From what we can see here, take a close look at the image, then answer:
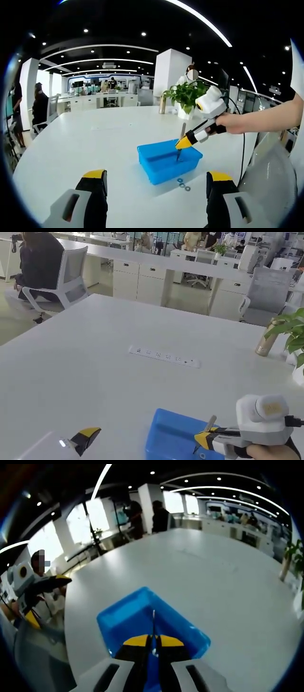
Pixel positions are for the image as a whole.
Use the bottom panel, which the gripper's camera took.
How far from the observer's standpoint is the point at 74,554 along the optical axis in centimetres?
57.1

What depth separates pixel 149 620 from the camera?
206 mm

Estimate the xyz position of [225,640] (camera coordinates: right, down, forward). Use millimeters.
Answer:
(140, 106, 138)

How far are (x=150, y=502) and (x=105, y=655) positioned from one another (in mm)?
3997

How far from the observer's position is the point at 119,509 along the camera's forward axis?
4.640ft

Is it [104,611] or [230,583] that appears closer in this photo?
[104,611]

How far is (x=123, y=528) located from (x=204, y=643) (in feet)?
7.744

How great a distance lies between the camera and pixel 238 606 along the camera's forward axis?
182mm

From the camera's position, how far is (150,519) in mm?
3227

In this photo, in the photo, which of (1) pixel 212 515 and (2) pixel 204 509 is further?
(2) pixel 204 509

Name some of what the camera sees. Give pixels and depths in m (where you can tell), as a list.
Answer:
- tweezers [153,625]
- container [137,619]: 0.213 m

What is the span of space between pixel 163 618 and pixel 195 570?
213mm

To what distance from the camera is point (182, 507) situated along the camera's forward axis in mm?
3883

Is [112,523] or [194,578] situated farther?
[112,523]

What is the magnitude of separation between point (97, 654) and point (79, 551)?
0.730 metres

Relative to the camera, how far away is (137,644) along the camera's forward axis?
79 millimetres

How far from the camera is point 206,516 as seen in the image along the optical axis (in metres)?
3.684

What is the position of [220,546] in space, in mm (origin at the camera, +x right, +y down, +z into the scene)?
(401, -229, 465)
